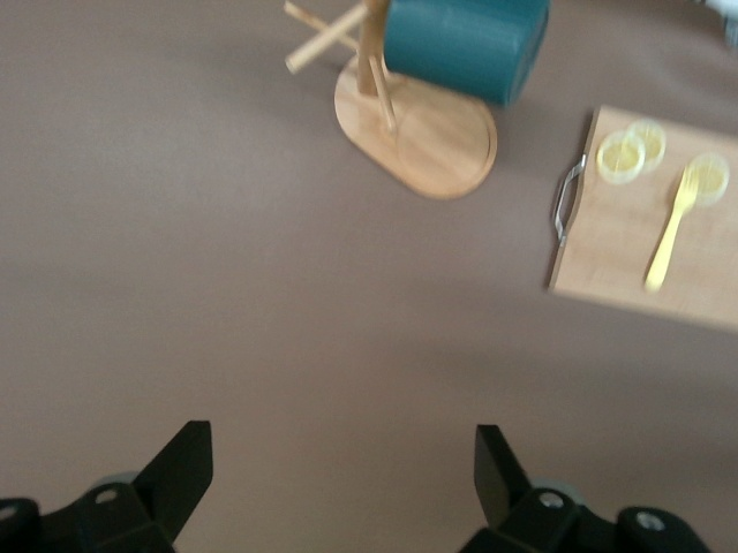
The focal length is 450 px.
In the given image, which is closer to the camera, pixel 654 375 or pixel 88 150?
pixel 88 150

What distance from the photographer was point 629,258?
58.7 centimetres

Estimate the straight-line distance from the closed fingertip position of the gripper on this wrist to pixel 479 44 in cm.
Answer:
27.6

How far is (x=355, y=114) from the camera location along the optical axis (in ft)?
1.807

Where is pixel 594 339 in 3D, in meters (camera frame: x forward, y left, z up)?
(0.616, -0.307, -0.080)

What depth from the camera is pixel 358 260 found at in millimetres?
582

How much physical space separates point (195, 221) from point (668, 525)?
0.563 metres

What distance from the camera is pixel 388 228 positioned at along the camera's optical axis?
1.901 feet

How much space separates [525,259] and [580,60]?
0.860ft

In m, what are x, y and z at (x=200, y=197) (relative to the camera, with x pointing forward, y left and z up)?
(0.559, 0.216, 0.105)

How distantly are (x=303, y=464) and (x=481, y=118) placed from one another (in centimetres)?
51.6

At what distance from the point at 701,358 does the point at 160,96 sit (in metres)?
0.806

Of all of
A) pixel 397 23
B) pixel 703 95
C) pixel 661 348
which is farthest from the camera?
pixel 661 348

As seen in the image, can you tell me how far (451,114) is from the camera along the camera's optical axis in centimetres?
55.7

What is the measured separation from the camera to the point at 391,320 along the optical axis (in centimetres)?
59.5

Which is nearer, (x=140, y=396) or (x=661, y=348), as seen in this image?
(x=140, y=396)

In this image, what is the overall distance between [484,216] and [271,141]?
11.37 inches

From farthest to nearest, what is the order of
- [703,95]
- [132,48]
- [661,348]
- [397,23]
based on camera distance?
[661,348], [703,95], [132,48], [397,23]

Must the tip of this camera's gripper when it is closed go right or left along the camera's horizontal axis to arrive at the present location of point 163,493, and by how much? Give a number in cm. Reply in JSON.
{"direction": "left", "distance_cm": 4.5}

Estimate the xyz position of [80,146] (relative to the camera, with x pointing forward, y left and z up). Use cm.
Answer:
(54.2, 35.8, 16.5)

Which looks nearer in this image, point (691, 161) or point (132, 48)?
point (132, 48)

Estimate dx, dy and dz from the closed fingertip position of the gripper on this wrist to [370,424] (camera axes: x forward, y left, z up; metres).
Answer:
(0.447, -0.008, -0.134)

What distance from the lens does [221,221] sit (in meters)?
0.565

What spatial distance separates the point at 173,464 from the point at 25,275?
580mm

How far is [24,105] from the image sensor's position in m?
0.532

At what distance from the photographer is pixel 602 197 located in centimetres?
57.4

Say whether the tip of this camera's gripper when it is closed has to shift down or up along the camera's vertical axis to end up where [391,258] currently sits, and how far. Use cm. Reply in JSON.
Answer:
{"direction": "up", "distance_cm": 9.2}
